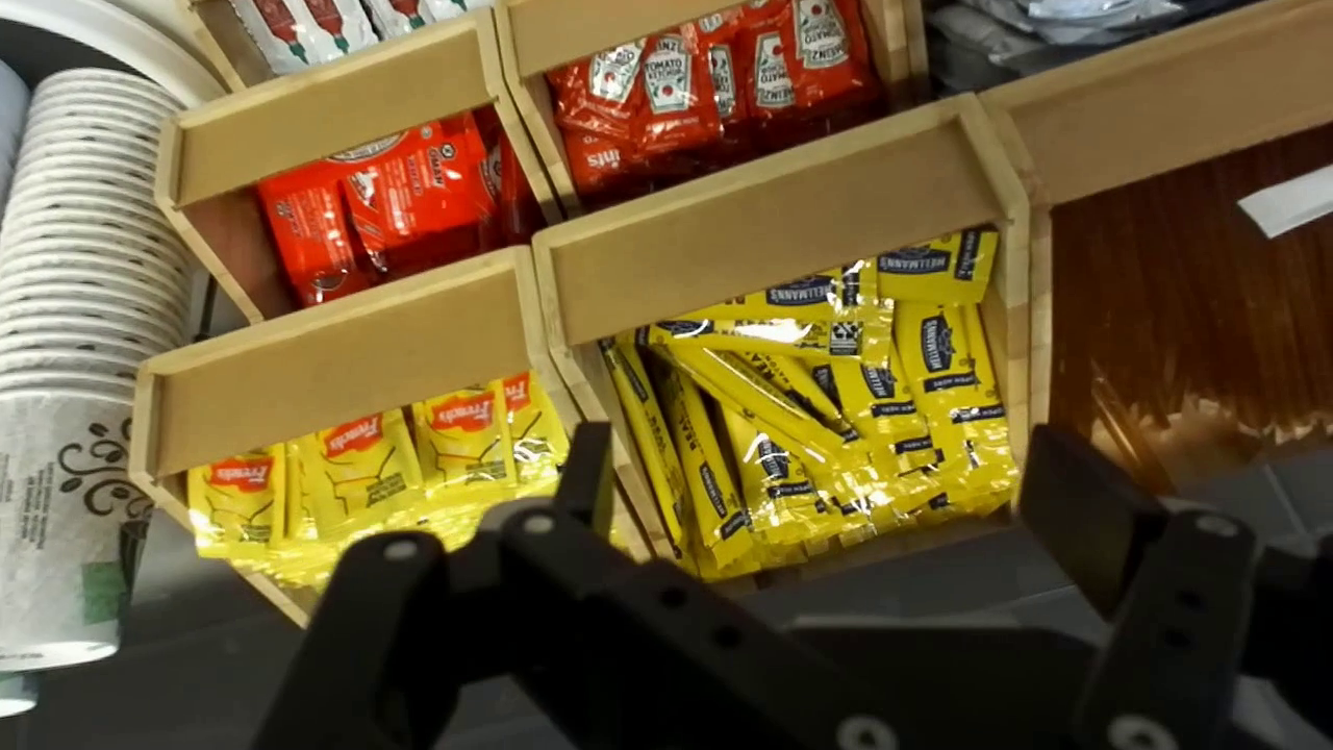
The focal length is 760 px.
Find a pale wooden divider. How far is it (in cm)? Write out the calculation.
Location: (442, 331)
Endpoints: (129, 463), (544, 337)
Size in the image = sqrt((544 - 129)^2 + (463 - 337)^2) = 434 px
Real size ≈ 16.5 cm
Distance from the camera = focal length * real size / size in the image = 760 * 16.5 / 434 = 28.9 cm
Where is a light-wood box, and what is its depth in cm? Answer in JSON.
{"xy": [557, 32], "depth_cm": 32.2}
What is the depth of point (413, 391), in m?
0.277
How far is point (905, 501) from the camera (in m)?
0.352
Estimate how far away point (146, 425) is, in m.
0.290
